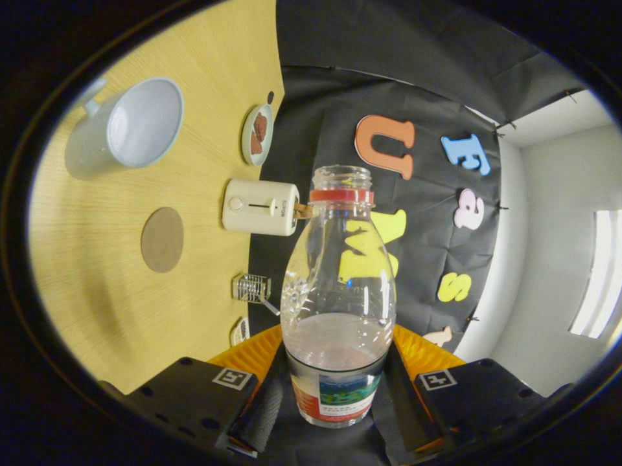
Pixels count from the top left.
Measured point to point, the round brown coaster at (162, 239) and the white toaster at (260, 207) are 22 cm apart.
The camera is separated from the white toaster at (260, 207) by 43 cm.
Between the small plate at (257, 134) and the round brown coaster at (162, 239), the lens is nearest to the round brown coaster.
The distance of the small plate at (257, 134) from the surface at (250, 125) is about 10 cm.
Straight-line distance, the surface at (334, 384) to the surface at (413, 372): 4 cm.
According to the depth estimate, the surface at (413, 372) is 7 cm from the camera.
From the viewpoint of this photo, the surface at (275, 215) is 43 cm away.
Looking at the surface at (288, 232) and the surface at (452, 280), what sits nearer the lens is the surface at (288, 232).
